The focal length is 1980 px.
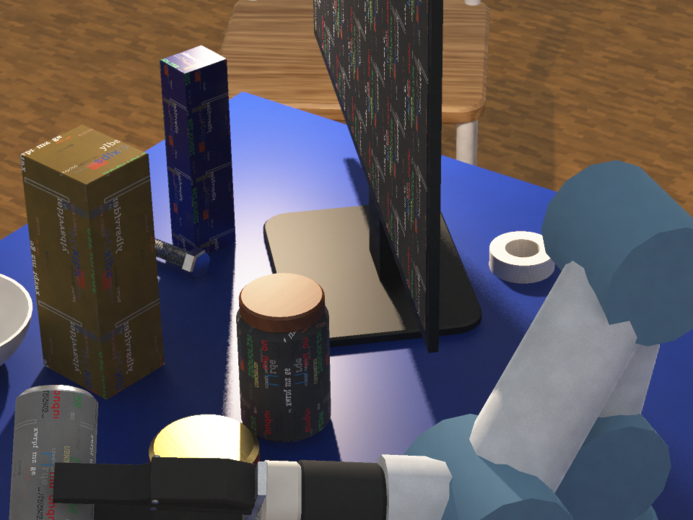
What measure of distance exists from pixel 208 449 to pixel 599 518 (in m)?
0.32

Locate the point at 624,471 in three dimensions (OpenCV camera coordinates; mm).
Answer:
(192, 146, 1363)

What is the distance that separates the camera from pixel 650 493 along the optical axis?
4.538 feet

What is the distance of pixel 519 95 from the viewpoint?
161.57 inches

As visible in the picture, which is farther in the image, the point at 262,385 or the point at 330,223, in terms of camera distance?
the point at 330,223

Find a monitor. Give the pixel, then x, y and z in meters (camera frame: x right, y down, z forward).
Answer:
(402,178), at (0.043, -0.063, 1.526)

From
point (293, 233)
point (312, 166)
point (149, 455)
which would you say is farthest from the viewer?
point (312, 166)

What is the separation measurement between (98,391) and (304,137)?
1.565 ft

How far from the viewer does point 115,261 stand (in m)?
1.58

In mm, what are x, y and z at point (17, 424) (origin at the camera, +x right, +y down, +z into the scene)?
(-210, 105, 1264)

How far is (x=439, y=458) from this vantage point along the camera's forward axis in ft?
4.25

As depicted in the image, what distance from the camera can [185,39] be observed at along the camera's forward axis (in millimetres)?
4357

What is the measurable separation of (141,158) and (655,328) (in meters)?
0.46

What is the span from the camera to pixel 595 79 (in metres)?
4.16

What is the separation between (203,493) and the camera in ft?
4.01

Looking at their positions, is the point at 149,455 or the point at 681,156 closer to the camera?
the point at 149,455

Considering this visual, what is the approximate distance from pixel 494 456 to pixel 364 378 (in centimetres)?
38.2

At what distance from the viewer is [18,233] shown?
1860 mm

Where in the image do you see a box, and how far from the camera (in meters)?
[198, 149], 1.763 meters
